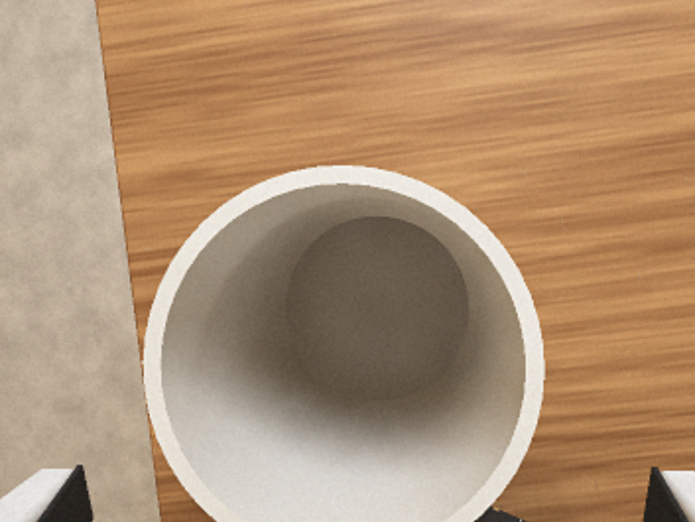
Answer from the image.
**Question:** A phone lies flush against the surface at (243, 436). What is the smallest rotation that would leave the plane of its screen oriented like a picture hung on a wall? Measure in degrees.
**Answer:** About 0 deg

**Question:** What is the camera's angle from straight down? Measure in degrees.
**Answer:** About 6 deg

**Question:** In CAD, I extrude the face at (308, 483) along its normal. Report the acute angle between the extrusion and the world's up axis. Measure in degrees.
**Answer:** About 90 deg

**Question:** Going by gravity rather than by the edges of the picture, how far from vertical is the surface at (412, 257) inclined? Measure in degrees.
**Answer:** About 90 deg

